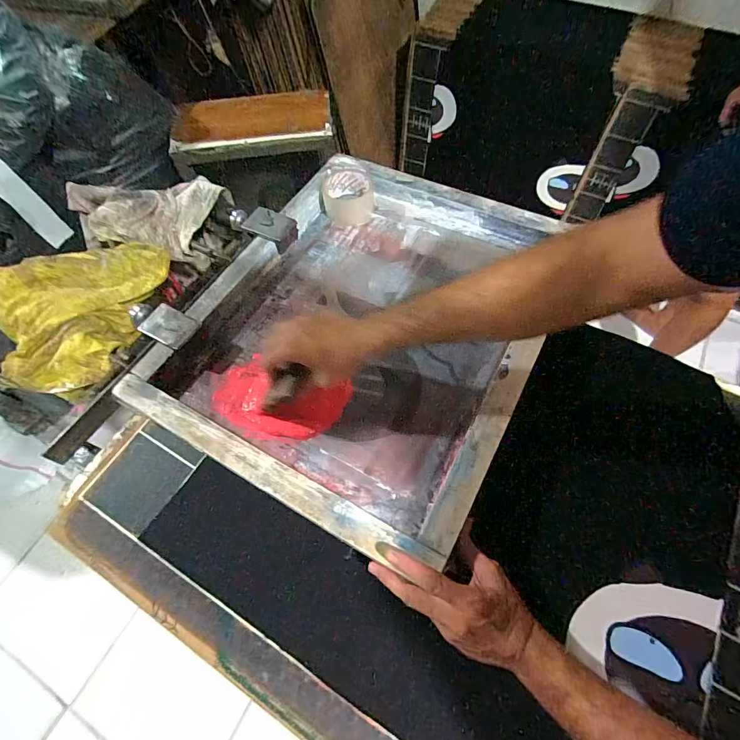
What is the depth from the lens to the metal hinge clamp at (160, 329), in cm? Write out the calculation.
Edge pixels: (131, 307), (190, 339)
True span parallel to the image plane ~ 9.6 cm
Apparent span = sqrt((190 - 131)**2 + (339 - 307)**2) = 67 px
Focal length ~ 400 px
Depth = focal length * true span / apparent span = 400 * 9.6 / 67 = 57.3 cm
